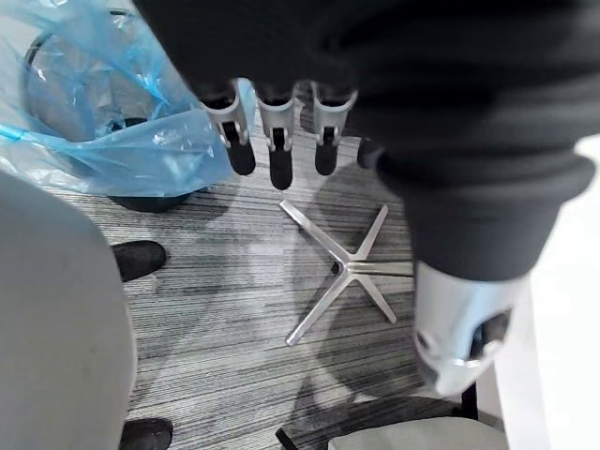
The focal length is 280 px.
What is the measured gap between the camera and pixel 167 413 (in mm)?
522

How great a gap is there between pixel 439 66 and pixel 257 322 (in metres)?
0.629

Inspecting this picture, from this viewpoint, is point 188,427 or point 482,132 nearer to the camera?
point 482,132

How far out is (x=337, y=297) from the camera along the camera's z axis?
2.329 ft

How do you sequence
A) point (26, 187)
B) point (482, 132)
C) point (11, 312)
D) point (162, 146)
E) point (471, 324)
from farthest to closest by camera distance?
point (162, 146) > point (26, 187) > point (11, 312) > point (471, 324) > point (482, 132)

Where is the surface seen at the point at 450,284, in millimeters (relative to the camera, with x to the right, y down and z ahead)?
(30, 11, 60)

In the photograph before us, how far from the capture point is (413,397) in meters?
0.795

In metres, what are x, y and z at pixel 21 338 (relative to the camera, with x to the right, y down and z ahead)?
(-0.118, 0.044, 0.115)

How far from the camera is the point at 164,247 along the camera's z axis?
1.769 ft

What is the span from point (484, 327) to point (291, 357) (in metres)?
0.641

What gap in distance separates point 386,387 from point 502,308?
0.816 meters

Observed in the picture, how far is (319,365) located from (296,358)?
0.207 feet

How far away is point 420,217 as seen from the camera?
0.190 ft

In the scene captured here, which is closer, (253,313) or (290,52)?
(290,52)

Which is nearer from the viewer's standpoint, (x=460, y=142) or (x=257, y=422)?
(x=460, y=142)

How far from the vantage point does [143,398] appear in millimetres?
505

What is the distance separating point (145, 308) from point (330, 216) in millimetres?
444

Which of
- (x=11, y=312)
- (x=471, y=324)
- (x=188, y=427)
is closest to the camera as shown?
(x=471, y=324)

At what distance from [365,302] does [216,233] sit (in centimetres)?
41.8

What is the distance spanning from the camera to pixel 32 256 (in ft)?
0.436

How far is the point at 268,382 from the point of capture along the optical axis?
61.5 cm

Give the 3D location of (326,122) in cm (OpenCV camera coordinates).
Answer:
(0.9, -5.3, 13.7)

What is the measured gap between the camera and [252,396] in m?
0.598
